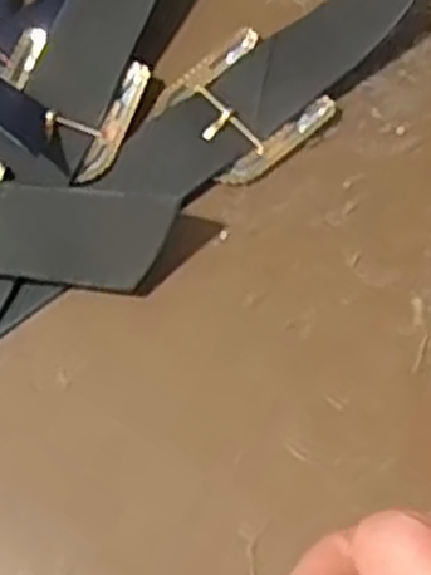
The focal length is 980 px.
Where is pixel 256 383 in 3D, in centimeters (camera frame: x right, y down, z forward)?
(1.2, 2.8, 29.8)

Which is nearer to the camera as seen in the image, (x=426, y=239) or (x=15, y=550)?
(x=15, y=550)

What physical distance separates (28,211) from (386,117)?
0.125 meters

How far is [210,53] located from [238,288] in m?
0.090

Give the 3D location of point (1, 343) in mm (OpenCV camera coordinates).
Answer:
(-66, 17, 305)

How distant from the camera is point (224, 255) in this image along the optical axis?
12.41 inches

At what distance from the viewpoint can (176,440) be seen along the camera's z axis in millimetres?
292

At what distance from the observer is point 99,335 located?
305 mm

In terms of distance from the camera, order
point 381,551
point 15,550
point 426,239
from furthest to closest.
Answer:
point 426,239
point 15,550
point 381,551

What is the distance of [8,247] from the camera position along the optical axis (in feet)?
1.010

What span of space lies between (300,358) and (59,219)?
0.283 feet

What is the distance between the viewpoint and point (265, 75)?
13.29 inches

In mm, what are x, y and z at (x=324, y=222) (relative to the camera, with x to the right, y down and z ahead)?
(35, -21, 318)

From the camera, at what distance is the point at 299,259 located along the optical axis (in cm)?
31.3

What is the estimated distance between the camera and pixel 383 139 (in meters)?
0.329

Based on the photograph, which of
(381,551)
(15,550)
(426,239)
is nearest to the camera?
(381,551)

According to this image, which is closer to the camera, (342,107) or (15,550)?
(15,550)

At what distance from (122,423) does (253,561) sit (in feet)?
0.176

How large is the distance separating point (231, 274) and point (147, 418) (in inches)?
2.06

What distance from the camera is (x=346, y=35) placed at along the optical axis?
13.27 inches

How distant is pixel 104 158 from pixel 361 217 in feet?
0.285

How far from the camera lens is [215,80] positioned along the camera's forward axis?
0.340 metres
